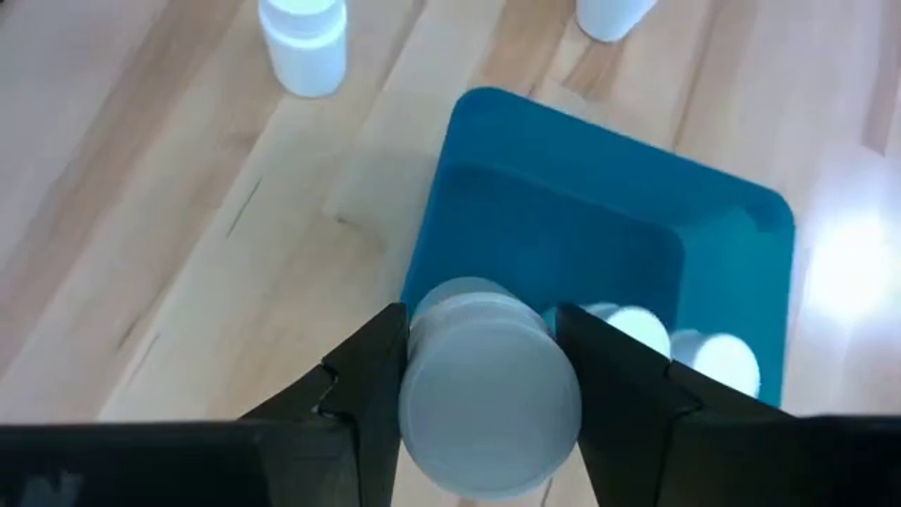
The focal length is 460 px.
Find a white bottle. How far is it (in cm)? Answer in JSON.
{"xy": [304, 23], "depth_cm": 19.9}
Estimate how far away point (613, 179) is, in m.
0.26
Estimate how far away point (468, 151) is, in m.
0.26
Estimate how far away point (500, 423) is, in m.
0.09
